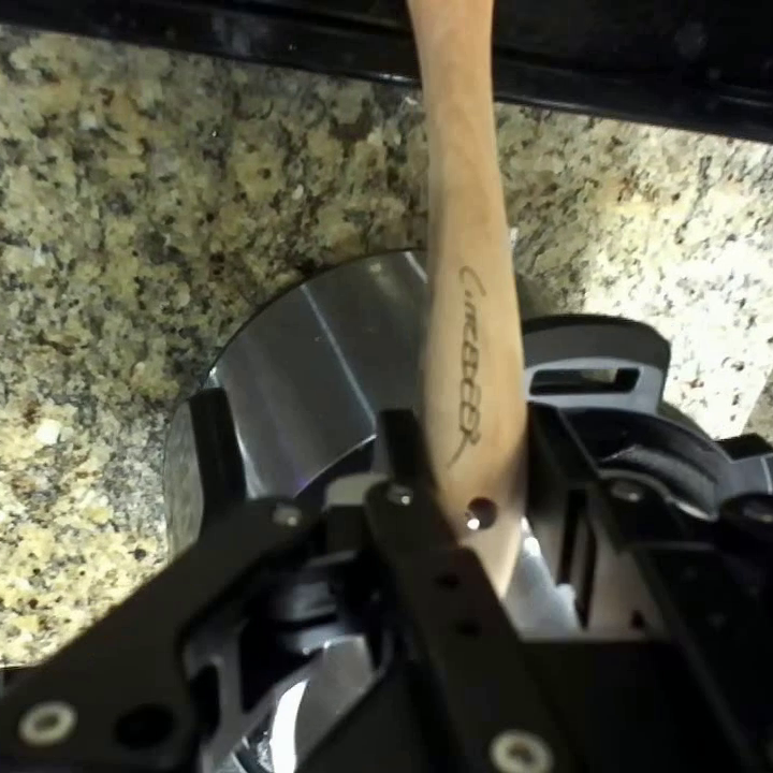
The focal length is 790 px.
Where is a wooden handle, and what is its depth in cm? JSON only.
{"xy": [472, 341], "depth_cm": 16.0}
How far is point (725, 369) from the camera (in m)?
0.538
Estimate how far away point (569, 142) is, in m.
0.428
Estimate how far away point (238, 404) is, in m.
0.350
